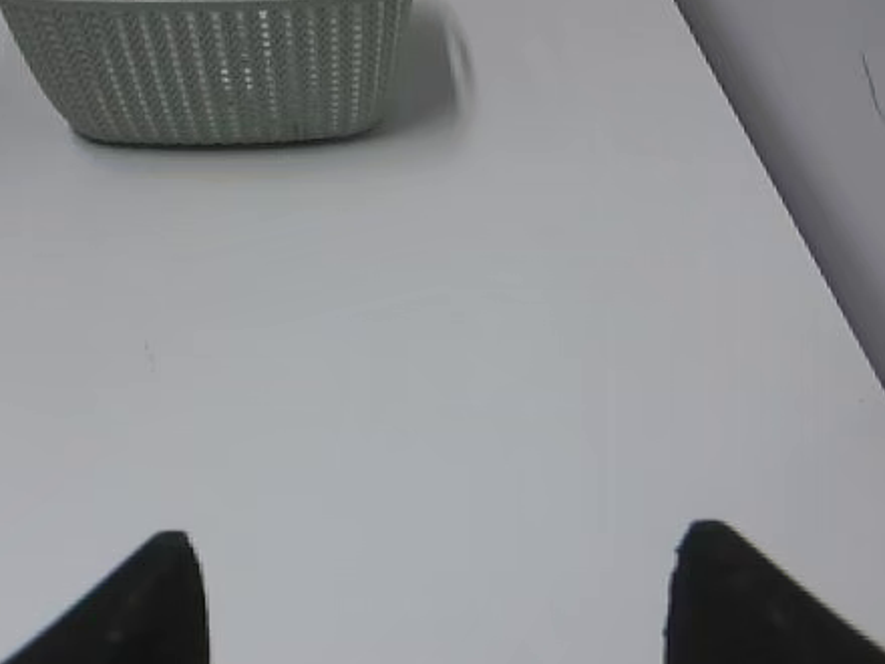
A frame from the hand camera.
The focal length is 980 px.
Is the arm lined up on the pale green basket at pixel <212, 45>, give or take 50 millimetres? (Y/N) N.
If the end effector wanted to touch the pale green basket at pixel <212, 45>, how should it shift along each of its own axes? 98 millimetres to the left, 33 millimetres up, 382 millimetres forward.
